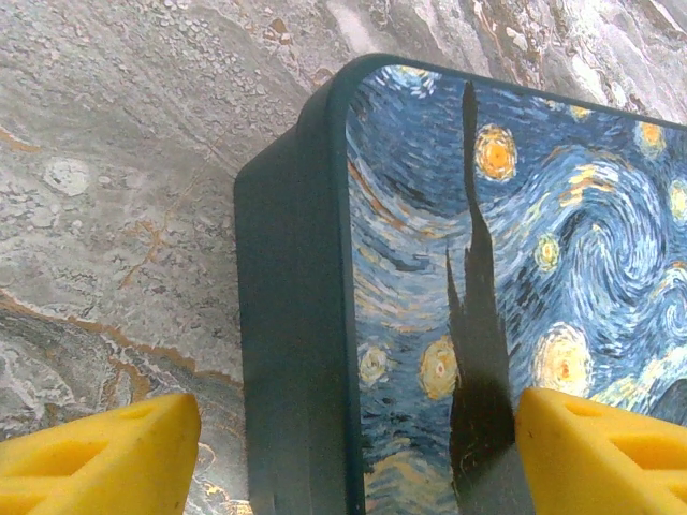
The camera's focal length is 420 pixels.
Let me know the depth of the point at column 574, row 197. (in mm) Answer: Maybe 104 millimeters.
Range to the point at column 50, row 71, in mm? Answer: It's roughly 114 millimeters from the lens.
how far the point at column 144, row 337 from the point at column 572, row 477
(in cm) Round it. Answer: The distance is about 11 centimeters.
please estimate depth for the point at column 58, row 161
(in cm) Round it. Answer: That's 11 centimeters.
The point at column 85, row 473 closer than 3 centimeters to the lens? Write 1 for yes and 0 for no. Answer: 0
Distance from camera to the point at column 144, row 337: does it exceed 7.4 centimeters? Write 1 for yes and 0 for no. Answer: 1
